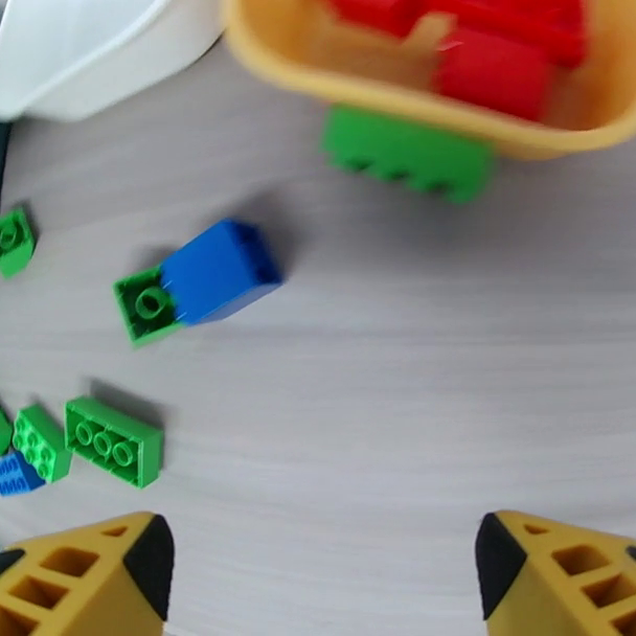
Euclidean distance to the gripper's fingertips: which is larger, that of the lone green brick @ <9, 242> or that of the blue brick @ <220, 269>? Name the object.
lone green brick

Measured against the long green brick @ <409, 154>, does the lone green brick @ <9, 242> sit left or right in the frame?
left

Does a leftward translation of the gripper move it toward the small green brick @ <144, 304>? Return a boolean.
True

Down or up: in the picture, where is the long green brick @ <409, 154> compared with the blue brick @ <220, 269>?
up

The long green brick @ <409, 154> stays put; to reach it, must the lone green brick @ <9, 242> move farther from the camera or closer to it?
closer

